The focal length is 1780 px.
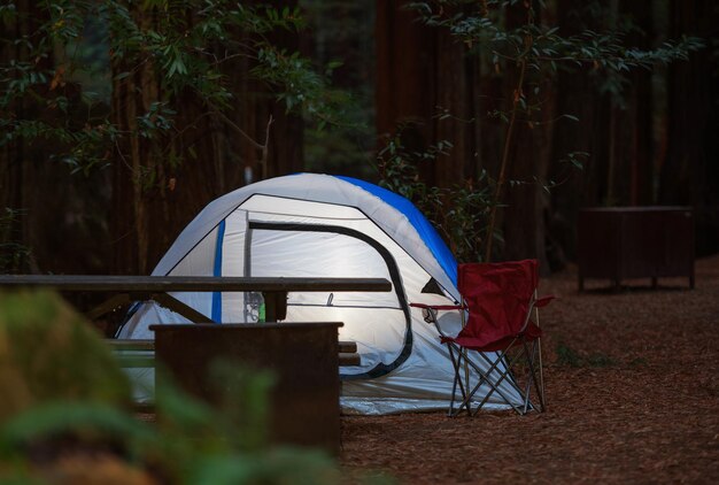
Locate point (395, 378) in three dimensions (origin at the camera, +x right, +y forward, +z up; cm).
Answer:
(22, 1105, -85)

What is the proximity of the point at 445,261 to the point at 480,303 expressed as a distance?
1.12 m

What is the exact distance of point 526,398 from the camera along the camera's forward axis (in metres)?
10.3

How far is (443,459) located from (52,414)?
5036 mm

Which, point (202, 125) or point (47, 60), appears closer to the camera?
point (202, 125)

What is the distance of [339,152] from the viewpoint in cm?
4735

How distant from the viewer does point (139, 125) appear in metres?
12.9

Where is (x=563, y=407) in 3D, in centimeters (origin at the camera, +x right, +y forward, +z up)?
(122, 1066, -99)

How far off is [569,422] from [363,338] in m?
2.57

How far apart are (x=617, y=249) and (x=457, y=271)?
468 inches

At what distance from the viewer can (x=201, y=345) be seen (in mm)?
8090

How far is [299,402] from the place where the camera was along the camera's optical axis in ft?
27.0

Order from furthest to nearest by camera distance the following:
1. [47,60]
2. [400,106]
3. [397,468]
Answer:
[400,106] > [47,60] > [397,468]

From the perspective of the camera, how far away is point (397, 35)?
2199cm

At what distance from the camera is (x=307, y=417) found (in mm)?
8216

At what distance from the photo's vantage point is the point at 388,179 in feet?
46.2

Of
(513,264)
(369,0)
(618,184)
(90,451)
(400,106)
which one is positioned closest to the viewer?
(90,451)

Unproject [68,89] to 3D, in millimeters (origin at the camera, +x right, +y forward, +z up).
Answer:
(-2517, 15372, 1325)

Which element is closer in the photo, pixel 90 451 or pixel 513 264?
pixel 90 451

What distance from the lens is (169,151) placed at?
13.6m

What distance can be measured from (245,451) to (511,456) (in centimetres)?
459

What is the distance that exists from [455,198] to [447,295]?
2.61m
